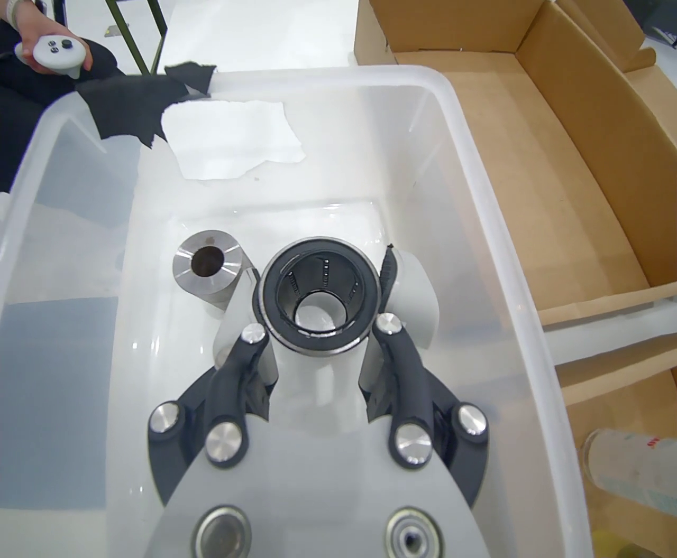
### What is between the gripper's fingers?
A round metal-rimmed part with a black lining

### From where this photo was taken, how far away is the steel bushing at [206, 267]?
~141 millimeters

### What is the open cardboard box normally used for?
It is normally used for storing or shipping items.

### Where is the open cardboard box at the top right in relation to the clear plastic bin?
The cardboard box is next to the plastic bin, on its right.

